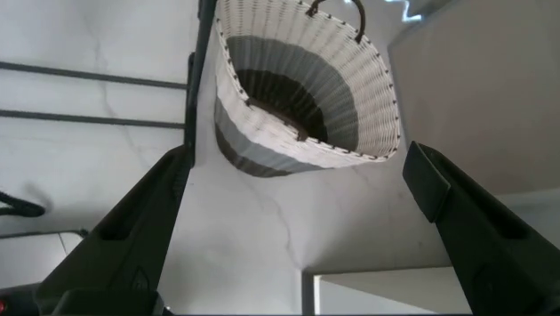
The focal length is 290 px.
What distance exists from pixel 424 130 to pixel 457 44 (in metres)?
0.353

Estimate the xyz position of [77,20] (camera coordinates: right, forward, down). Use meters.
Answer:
(-0.652, 0.913, -0.444)

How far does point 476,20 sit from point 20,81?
1.529 m

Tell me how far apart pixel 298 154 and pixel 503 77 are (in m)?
0.829

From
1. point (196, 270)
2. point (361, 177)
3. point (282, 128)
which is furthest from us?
point (361, 177)

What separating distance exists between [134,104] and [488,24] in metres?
1.259

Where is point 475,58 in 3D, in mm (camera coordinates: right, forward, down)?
(725, 1071, -370)

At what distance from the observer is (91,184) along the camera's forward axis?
0.821 metres

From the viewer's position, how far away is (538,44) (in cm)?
91.5

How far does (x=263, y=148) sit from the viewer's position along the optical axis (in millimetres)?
731

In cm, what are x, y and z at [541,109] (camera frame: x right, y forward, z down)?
(81.7, 90.0, -15.3)

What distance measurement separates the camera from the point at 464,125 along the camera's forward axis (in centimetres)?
109.2

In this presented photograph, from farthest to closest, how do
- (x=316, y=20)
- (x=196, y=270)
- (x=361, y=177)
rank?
(x=361, y=177) → (x=196, y=270) → (x=316, y=20)

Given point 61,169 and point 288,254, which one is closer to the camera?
point 61,169

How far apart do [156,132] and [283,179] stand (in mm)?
455

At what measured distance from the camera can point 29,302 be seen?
1.729ft

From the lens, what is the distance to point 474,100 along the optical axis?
3.505 ft

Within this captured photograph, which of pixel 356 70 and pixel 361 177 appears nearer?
pixel 356 70

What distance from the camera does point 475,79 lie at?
42.04 inches

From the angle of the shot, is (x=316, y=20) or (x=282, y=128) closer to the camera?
(x=282, y=128)

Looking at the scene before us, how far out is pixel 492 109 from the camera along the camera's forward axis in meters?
1.016

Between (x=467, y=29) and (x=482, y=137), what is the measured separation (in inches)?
16.47

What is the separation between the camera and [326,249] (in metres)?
1.044
